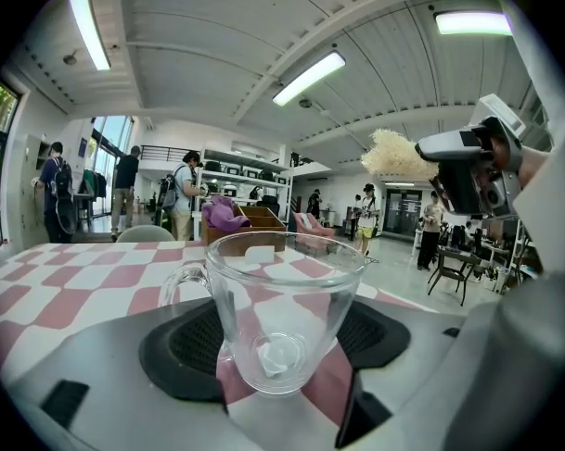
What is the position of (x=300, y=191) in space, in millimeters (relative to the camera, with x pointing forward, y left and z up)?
(6550, -840, 1643)

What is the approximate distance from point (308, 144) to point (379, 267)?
11.449 feet

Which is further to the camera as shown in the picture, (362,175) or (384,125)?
(362,175)

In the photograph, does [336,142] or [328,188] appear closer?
[336,142]

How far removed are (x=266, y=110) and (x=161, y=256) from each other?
10.702 ft

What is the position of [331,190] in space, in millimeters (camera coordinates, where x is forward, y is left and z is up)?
(5741, -2106, 1520)

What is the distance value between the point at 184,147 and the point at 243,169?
5989 mm

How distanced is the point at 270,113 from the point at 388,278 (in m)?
3.958

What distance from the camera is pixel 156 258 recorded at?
0.230m

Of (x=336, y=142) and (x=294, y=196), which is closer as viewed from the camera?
(x=336, y=142)

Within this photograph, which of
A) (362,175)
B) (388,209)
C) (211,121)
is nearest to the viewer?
(211,121)

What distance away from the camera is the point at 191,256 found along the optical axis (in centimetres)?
27.6

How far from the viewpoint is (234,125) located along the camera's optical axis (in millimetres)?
2686

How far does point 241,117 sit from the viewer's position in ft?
7.727

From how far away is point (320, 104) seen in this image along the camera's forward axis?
2061mm

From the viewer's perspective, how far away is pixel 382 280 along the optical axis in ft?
6.530

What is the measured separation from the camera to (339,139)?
316.4 centimetres

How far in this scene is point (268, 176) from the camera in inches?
115.93

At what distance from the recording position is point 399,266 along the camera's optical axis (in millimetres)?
2517

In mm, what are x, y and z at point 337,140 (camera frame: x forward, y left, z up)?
(3233, -1435, 2253)

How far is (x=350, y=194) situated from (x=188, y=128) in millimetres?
8318

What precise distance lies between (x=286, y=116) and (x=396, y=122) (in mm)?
2208

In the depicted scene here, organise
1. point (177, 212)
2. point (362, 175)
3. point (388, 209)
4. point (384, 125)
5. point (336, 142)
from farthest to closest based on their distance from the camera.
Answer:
1. point (388, 209)
2. point (362, 175)
3. point (336, 142)
4. point (384, 125)
5. point (177, 212)
